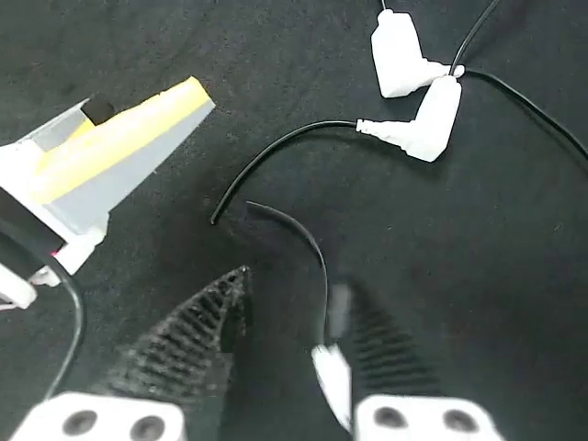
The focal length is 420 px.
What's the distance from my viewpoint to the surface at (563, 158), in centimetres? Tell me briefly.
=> The range from the camera to the surface at (563, 158) is 28.5 centimetres.
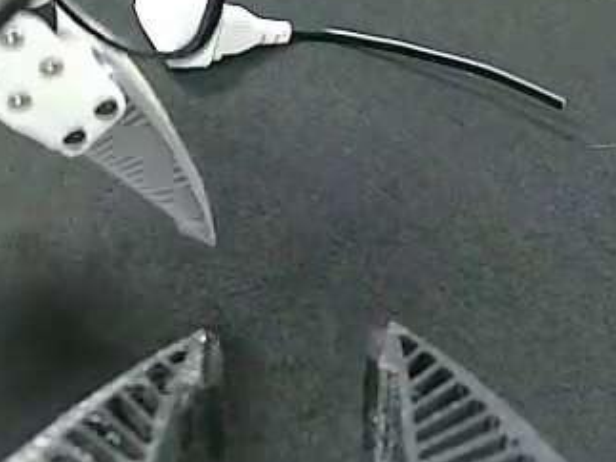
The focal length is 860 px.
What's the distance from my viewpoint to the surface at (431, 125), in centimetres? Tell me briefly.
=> The range from the camera to the surface at (431, 125) is 32.1 centimetres.
